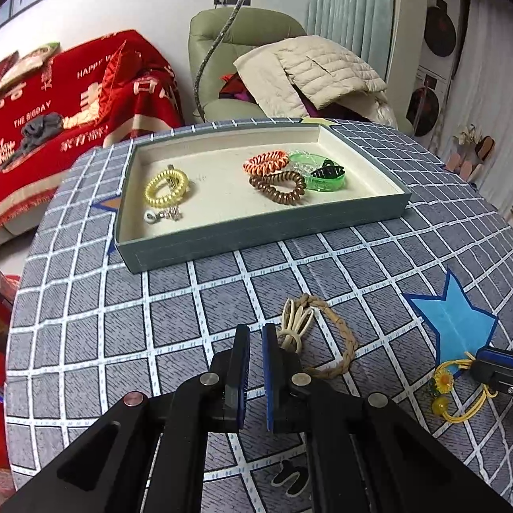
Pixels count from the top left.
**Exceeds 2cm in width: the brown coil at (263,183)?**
yes

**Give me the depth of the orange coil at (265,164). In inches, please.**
Around 9.7in.

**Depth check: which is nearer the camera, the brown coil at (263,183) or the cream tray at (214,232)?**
The nearer one is the cream tray.

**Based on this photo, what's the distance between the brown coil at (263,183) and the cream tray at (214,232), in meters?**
0.090m

